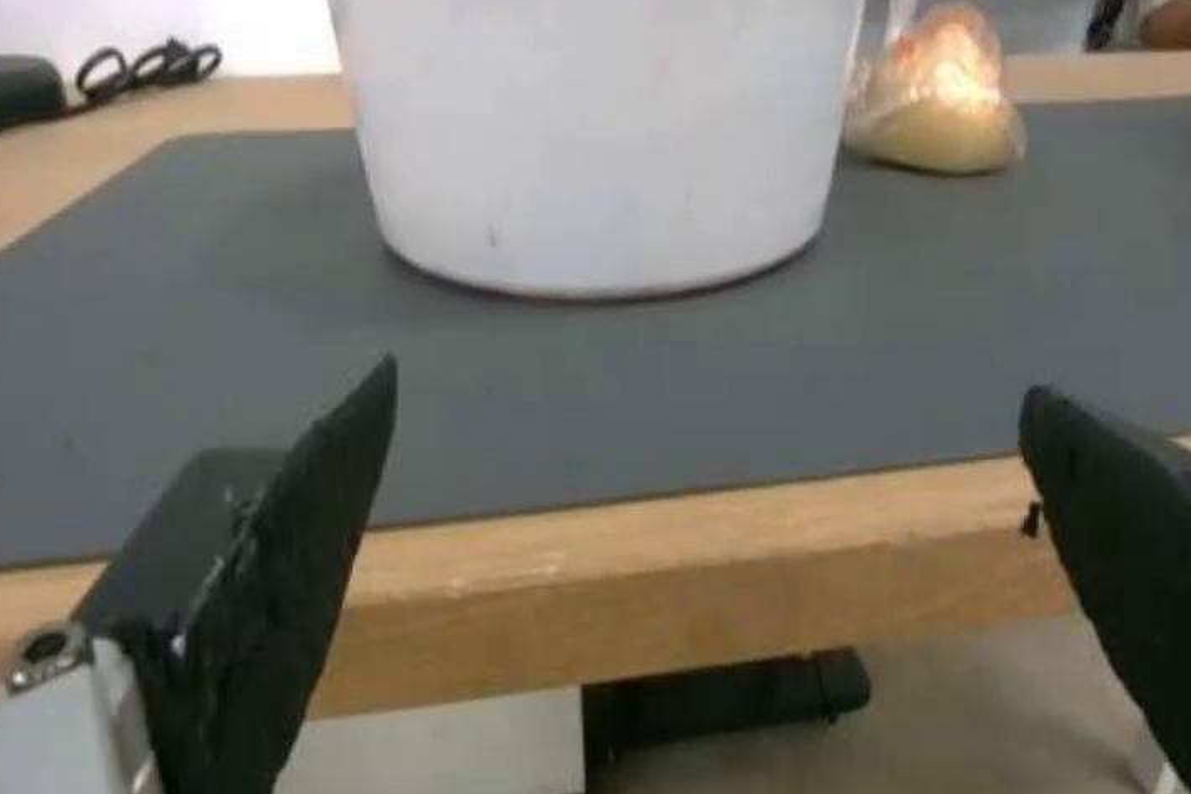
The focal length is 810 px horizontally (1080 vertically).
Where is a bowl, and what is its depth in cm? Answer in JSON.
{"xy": [593, 107], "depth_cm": 26.2}
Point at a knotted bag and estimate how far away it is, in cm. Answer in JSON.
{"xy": [937, 97], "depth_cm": 42.0}
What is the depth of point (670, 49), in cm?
25.7
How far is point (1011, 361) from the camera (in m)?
0.264
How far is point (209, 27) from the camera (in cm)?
71.5
